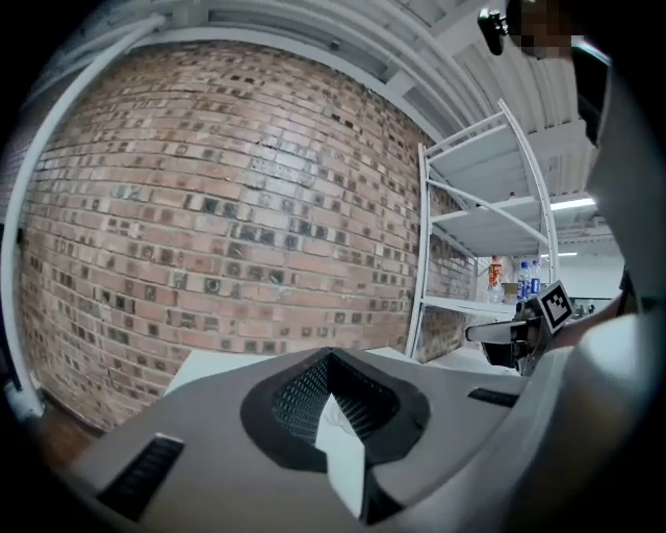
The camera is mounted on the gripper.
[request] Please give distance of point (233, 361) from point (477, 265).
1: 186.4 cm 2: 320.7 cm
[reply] 1: 186.4 cm
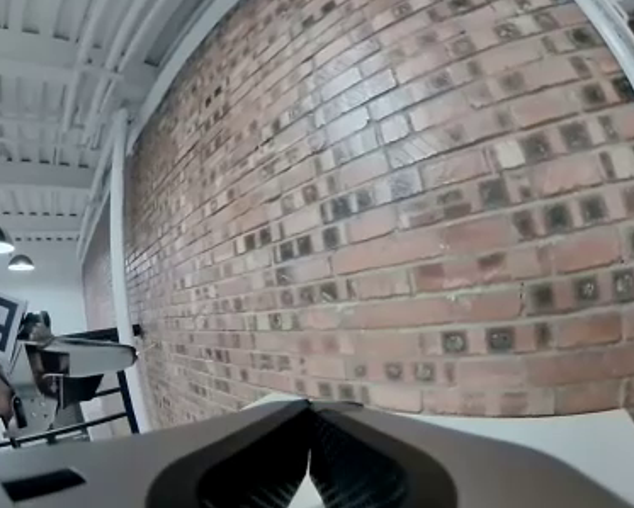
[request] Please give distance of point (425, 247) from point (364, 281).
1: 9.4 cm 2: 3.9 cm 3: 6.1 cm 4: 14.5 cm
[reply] 4: 14.5 cm
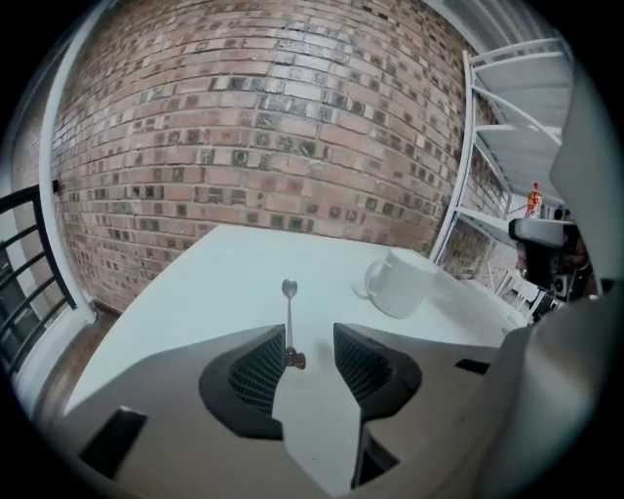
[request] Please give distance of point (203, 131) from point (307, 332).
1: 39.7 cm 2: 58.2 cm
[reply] 2: 58.2 cm
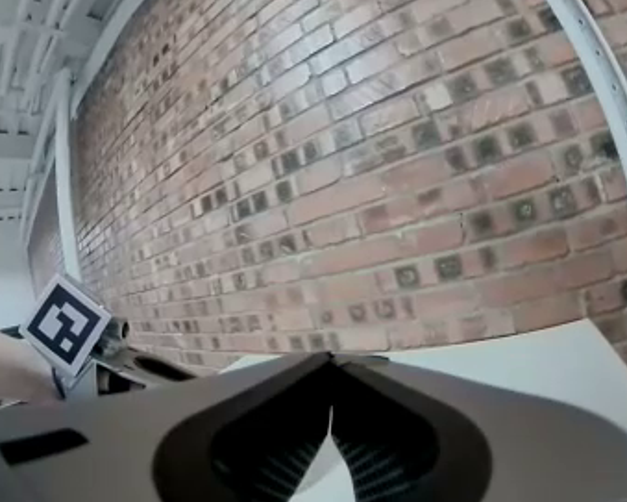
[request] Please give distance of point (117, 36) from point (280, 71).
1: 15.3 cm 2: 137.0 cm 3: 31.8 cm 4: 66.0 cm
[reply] 2: 137.0 cm
